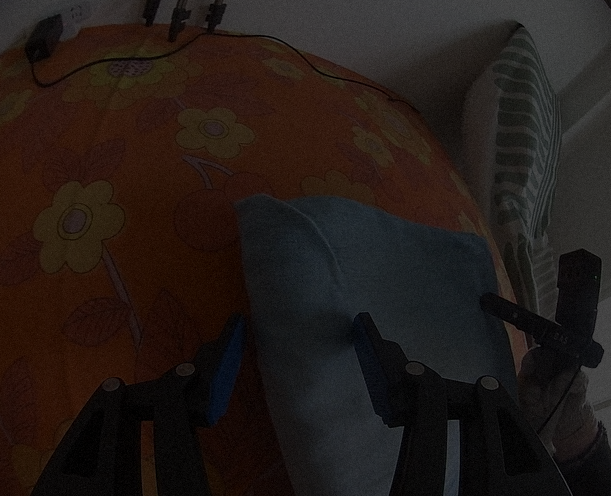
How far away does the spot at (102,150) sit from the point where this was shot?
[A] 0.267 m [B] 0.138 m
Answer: [B] 0.138 m
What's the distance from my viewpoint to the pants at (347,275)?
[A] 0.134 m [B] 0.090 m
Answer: [A] 0.134 m
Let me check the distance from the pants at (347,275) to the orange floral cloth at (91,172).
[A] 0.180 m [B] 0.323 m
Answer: [A] 0.180 m
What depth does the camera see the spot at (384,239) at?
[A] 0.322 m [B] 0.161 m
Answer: [B] 0.161 m
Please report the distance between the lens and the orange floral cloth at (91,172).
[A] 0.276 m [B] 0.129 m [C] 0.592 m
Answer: [B] 0.129 m
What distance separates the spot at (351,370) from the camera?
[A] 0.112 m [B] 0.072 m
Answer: [A] 0.112 m
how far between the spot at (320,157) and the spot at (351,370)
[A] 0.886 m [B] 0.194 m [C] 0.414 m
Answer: [B] 0.194 m
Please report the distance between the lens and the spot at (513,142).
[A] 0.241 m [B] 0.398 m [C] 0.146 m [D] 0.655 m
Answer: [B] 0.398 m
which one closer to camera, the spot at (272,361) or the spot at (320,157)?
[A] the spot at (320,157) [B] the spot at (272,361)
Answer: [B] the spot at (272,361)
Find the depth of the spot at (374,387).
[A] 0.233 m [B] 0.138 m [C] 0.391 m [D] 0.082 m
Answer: [D] 0.082 m
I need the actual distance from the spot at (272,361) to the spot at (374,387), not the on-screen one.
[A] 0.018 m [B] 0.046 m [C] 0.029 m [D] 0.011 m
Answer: [B] 0.046 m
